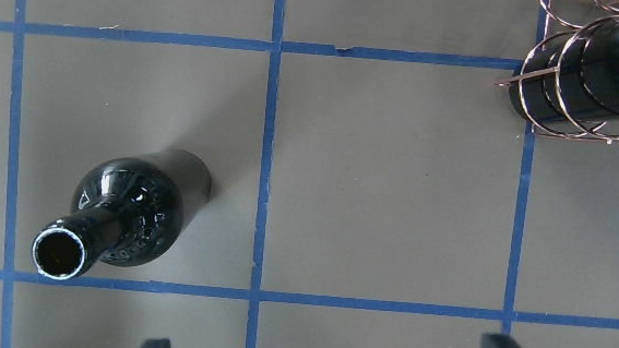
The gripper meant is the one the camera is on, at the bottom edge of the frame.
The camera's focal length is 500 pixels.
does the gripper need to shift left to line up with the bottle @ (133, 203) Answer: yes
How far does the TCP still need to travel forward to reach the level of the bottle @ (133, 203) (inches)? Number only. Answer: 5.9
